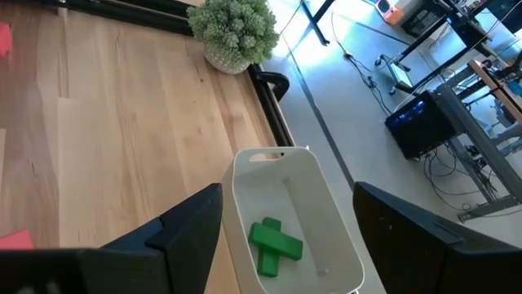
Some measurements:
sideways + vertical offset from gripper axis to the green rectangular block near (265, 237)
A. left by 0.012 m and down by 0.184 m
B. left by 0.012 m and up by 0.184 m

A.

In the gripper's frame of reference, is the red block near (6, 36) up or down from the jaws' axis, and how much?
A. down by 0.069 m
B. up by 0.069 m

B.

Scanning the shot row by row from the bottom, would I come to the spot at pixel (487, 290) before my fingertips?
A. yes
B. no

A.

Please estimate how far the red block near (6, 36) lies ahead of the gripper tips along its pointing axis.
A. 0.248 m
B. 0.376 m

A.

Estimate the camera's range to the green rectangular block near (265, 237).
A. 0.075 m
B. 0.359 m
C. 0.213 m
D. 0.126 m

B.

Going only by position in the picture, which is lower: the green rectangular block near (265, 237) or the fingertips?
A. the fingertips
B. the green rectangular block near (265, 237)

B.

